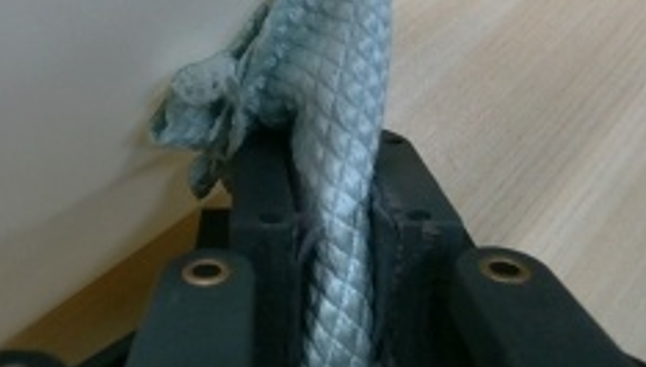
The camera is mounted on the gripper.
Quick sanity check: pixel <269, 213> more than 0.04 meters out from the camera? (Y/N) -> Y
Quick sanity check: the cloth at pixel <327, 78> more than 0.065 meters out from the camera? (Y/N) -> Y
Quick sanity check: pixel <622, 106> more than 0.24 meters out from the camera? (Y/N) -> N
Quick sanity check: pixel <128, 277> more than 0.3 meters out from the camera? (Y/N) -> N
